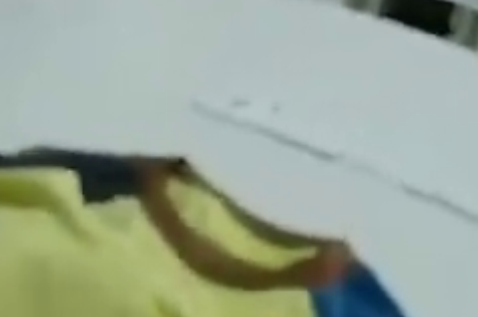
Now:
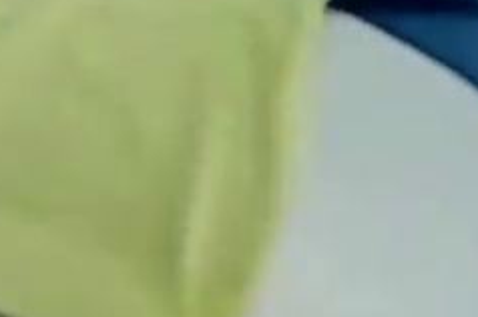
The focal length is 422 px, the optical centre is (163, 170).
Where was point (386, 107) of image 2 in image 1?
out of view
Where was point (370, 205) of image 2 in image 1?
out of view
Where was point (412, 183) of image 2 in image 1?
out of view
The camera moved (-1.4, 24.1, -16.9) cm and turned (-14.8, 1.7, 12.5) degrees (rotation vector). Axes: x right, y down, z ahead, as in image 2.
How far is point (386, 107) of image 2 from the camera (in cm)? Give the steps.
Match in image 1: out of view, so can't triangulate
Depth by eye ≈ 19.6 cm
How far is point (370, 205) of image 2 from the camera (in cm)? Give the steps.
Match in image 1: out of view, so can't triangulate
Depth by eye ≈ 16.1 cm
